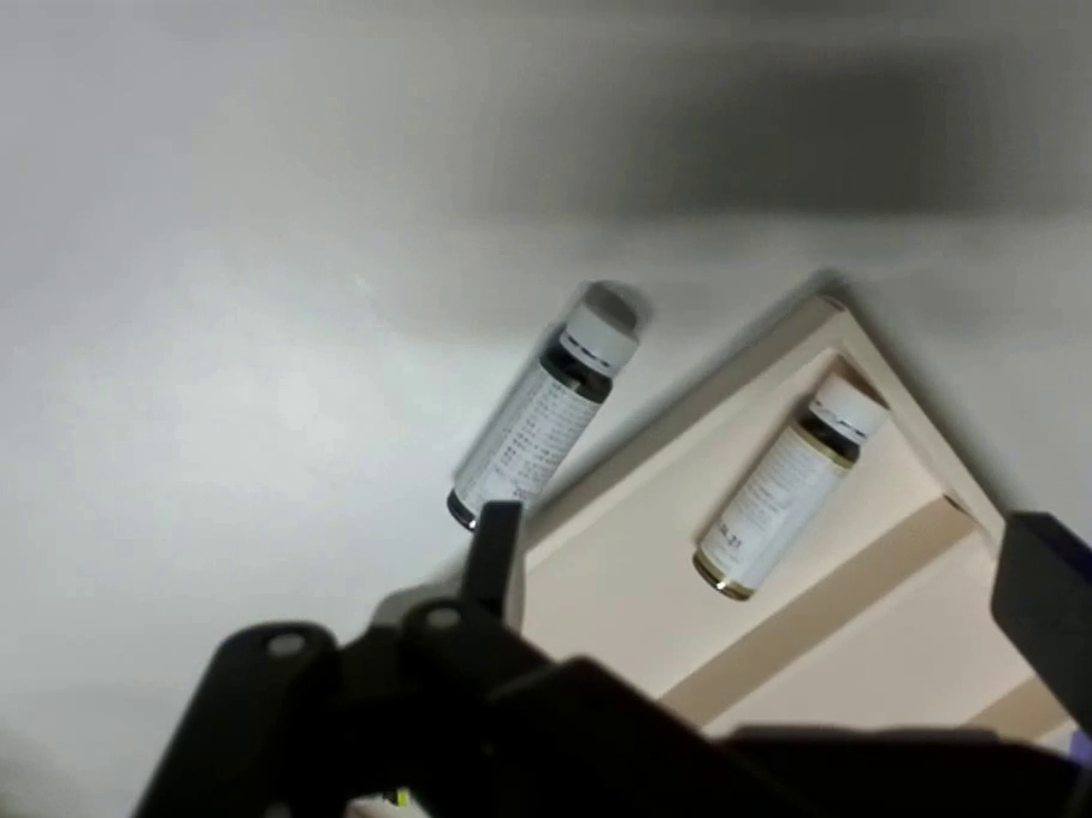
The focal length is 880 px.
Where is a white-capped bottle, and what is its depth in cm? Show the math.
Location: (807, 461)
Opposite edges: (712, 585), (860, 392)
Size in the image = √((860 - 712)² + (585 - 392)²) = 243 px
Real size ≈ 7.7 cm
Distance = focal length × real size / size in the image = 880 × 7.7 / 243 = 27.9 cm
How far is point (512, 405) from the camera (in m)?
0.27
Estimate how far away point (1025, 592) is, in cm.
14.9
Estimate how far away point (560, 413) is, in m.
0.26
